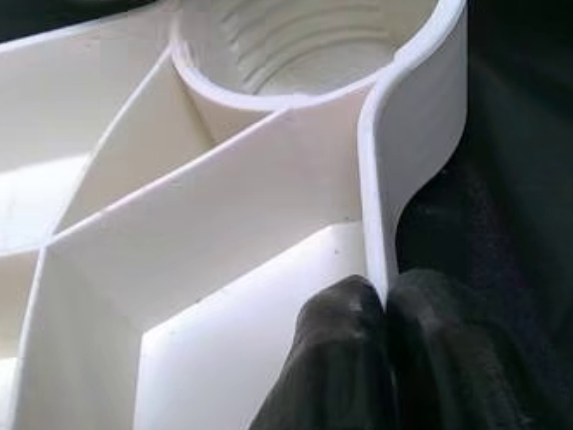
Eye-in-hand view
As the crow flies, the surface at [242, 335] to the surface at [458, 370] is 82 mm.
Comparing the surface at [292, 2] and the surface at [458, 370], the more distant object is the surface at [292, 2].
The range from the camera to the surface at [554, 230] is 134 mm.
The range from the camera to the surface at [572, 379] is 117 mm.
